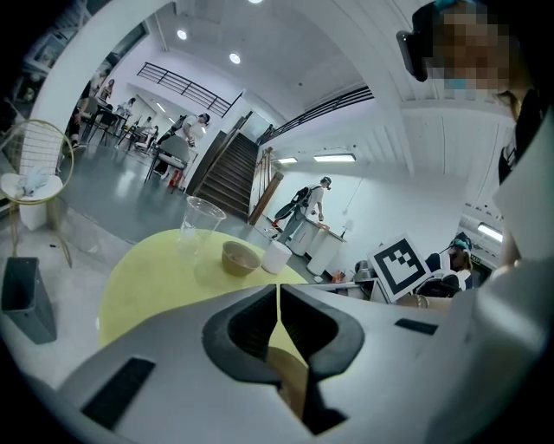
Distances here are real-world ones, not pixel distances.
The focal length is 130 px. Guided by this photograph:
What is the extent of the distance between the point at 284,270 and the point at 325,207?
2811 millimetres

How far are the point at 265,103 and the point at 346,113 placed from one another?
18.740 ft

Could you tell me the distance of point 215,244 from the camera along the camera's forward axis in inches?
15.64

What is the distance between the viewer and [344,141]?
234.2 centimetres

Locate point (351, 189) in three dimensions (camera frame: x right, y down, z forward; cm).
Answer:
(164.7, -70.7, 260.3)

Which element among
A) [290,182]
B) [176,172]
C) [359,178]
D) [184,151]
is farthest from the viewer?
[290,182]

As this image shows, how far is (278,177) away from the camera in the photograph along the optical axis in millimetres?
2672

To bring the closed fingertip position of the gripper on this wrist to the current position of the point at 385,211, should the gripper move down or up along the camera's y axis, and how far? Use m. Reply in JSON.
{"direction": "up", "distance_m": 0.234}

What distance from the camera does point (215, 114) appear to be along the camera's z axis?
14.615 ft

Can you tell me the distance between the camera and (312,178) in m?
3.82

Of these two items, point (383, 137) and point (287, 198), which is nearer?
point (383, 137)

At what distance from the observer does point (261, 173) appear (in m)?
3.85

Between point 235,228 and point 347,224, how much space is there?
1.92 m

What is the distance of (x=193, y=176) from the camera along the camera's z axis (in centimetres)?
201.5

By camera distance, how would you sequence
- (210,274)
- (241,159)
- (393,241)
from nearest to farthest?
(393,241) < (210,274) < (241,159)

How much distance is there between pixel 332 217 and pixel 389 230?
3.907ft

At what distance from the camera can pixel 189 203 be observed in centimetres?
23.9

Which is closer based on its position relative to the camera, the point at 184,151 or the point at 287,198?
the point at 184,151

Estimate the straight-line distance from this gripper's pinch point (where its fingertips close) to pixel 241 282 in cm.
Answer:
24.5

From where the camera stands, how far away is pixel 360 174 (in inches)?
99.87

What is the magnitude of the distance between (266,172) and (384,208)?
3051 millimetres

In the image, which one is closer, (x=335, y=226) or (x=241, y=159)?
(x=335, y=226)

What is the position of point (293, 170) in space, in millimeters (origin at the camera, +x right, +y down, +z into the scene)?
(633, -2018, 4926)

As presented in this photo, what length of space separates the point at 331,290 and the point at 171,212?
5.773 ft

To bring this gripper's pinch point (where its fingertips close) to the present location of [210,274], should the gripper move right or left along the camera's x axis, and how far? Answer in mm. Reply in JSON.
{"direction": "left", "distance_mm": 160}

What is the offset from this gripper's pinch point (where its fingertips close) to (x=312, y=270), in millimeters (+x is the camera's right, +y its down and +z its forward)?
(587, 784, 1987)

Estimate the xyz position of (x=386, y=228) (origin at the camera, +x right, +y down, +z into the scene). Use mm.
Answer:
(1792, 113, 1773)
